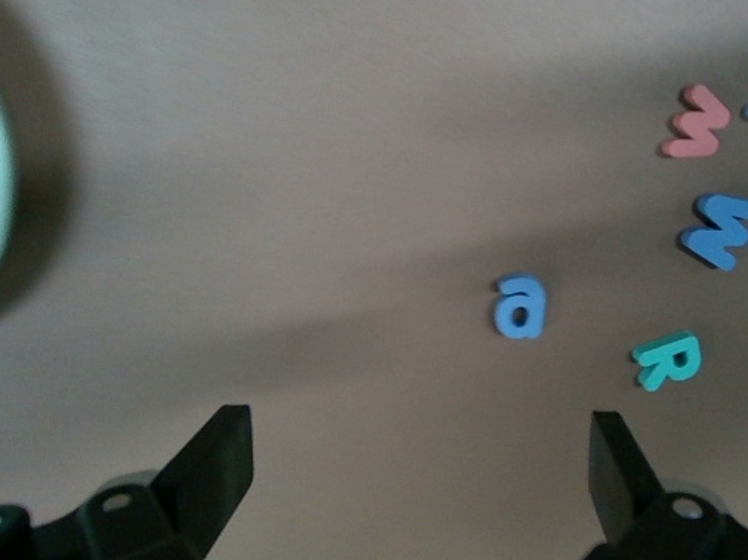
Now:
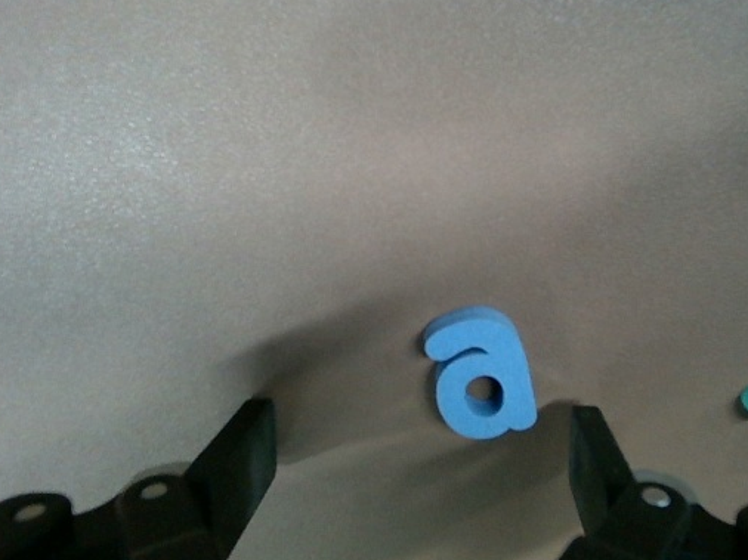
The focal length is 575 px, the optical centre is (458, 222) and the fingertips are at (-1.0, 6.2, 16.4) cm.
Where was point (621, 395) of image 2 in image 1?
[579, 334]
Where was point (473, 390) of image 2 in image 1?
[515, 312]
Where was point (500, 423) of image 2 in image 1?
[522, 332]
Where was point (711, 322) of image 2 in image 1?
[628, 309]
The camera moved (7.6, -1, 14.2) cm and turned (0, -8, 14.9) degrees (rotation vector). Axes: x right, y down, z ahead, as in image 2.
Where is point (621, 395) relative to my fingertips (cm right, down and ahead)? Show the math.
Match in image 1: (579, 334)
Lens distortion: small
With the camera's turn undone = (579, 334) rotated by (0, 8, -14.9) degrees = (691, 292)
Shift in y = 292 - 395 = -103 px
Pixels from centre = 292 - 222 = 70 px
Depth = (focal length * move down - pixels from centre * move ahead) / shift = (575 * (-1) - 70 * 14.2) / (-103) = (-575 - 994) / (-103) = -1569 / (-103) = 15.2 cm
Right of the camera = (x - centre x) * depth / focal length = (621 - 458) * 15.2 / 575 = 4.3 cm
Down from the camera = (y - centre y) * depth / focal length = (395 - 222) * 15.2 / 575 = 4.6 cm
Offset = (right, down, depth) - fingertips = (4.3, 4.6, 15.2) - (-1.0, 6.2, 16.4) = (5.3, -1.6, -1.2) cm
Between the fingers? no
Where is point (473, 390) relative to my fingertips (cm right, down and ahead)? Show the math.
Match in image 1: (515, 312)
Lens distortion: small
With the camera's turn undone = (515, 312) rotated by (0, 8, -14.9) degrees = (619, 286)
Shift in x = 619 - 473 = 146 px
Pixels from centre = 619 - 458 = 161 px
Depth = (focal length * move right - pixels from centre * move ahead) / shift = (575 * 7.6 - 161 * 14.2) / 146 = (4370 - 2286.2) / 146 = 2083.8 / 146 = 14.3 cm
Right of the camera = (x - centre x) * depth / focal length = (473 - 458) * 14.3 / 575 = 0.4 cm
Down from the camera = (y - centre y) * depth / focal length = (390 - 222) * 14.3 / 575 = 4.2 cm
Offset = (right, down, depth) - fingertips = (0.4, 4.2, 14.3) - (-1.0, 6.2, 16.4) = (1.4, -2.0, -2.1) cm
Between the fingers? no
